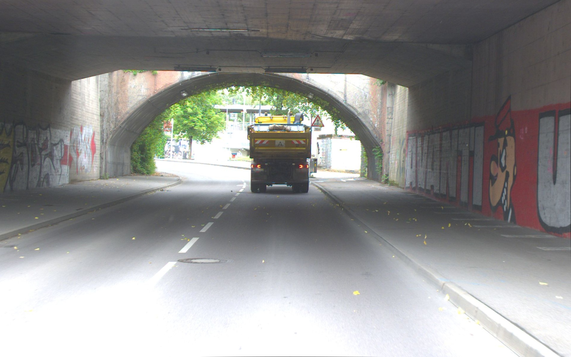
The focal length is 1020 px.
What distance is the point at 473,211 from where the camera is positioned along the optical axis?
95.3 feet

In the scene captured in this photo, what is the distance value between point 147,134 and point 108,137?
8.84m

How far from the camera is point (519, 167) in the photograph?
933 inches

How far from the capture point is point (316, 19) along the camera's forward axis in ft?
76.9

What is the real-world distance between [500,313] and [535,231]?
12000mm

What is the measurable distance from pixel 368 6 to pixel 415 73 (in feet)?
52.5

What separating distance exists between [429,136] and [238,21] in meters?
15.9

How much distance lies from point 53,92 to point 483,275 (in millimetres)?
26713

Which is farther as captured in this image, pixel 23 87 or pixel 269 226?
pixel 23 87

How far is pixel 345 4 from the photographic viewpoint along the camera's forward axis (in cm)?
2068

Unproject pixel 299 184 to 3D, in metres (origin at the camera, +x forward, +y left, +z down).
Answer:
(42.82, -0.65, 0.41)

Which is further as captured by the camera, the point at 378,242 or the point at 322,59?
the point at 322,59

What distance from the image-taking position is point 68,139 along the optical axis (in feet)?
131

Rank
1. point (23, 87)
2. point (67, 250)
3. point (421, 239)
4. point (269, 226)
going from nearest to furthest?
1. point (67, 250)
2. point (421, 239)
3. point (269, 226)
4. point (23, 87)

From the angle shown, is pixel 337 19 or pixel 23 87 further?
pixel 23 87

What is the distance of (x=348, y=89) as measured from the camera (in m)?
51.3

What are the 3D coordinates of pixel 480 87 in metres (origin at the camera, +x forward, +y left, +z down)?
(28.81, -5.58, -2.45)

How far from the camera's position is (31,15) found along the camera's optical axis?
2381 cm

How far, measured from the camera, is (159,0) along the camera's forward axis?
68.3ft

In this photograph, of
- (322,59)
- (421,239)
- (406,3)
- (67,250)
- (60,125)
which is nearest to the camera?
(67,250)

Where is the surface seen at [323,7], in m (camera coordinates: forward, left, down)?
(21.42, -0.85, -3.49)

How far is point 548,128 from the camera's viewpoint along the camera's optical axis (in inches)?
836

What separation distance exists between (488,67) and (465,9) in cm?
677
